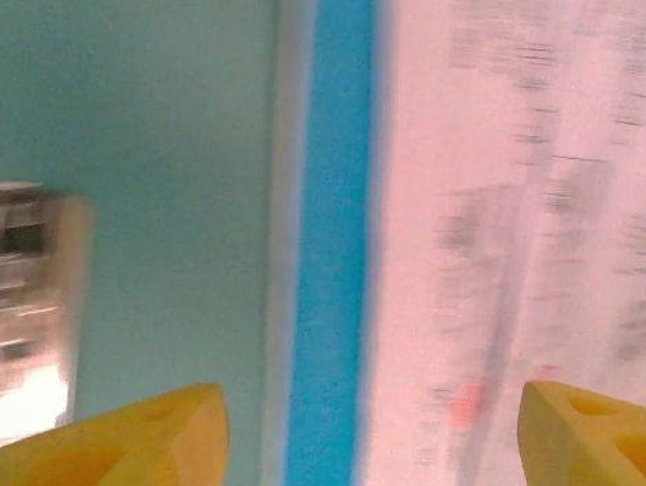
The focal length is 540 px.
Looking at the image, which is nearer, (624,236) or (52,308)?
(52,308)

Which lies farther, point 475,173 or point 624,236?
point 624,236

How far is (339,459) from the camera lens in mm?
198

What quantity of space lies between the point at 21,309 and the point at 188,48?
73mm

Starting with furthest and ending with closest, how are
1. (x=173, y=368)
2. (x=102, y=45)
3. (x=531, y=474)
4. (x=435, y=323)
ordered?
1. (x=435, y=323)
2. (x=173, y=368)
3. (x=102, y=45)
4. (x=531, y=474)

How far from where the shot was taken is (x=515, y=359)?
0.752ft

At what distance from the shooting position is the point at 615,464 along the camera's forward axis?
6.3 cm

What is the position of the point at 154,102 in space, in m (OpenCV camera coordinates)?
(-0.040, -0.034, 0.130)

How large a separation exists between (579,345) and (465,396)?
0.071 metres

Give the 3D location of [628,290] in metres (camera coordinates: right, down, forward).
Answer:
(0.151, 0.024, 0.257)

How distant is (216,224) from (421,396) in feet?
0.361

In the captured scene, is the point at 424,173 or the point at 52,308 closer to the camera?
the point at 52,308

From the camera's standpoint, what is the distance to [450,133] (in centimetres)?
17.4

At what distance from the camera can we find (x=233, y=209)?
14.8 centimetres

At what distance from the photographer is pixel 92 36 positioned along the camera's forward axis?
0.392 feet

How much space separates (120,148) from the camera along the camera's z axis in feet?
0.426

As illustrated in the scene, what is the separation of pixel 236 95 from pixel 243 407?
3.69 inches

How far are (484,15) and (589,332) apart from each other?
163mm

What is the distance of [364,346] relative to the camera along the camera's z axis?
0.608ft

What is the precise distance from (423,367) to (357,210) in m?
0.073

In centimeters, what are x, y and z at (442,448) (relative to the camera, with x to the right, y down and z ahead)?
(5.0, 8.5, 22.5)

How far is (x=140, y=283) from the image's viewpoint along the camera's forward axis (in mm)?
143

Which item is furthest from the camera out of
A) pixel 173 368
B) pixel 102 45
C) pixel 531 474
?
pixel 173 368
